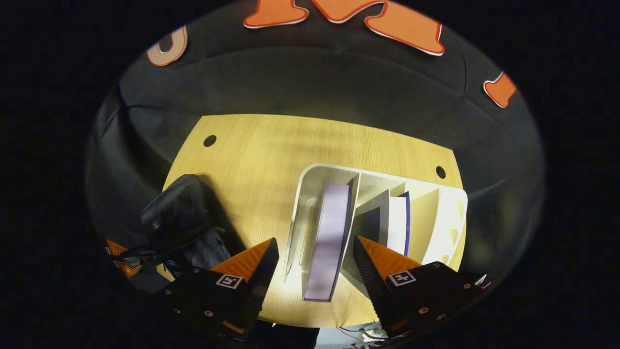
If you stretched a string from the point at column 347, row 182 straight to the point at column 383, row 204, how long would it be in cm?
=> 10.1 cm.
what is distance of the point at column 220, row 145 to the camera
Use cm.
=> 45.5 cm.
Tell me how far into the scene the point at column 388, row 104 sits, measured from the camera. Use cm.
=> 33.6 cm.
